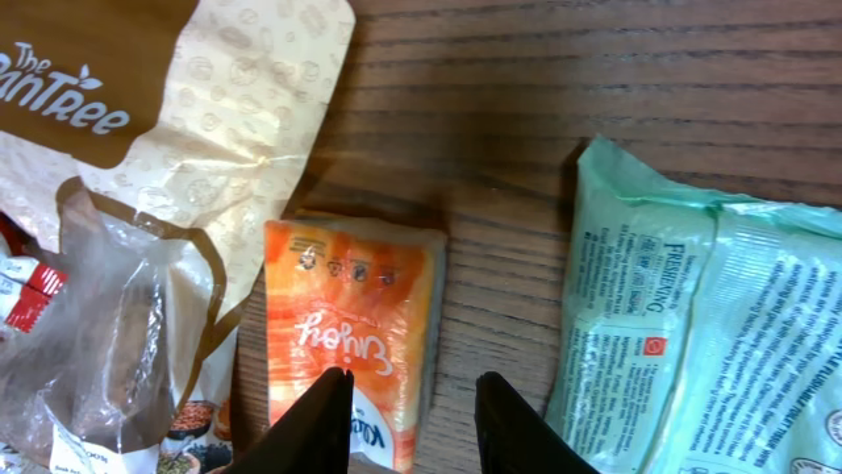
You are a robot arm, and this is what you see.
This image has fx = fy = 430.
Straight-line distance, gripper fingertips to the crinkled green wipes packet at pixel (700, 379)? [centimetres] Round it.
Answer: 7 cm
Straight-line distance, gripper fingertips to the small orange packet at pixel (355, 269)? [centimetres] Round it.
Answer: 4 cm
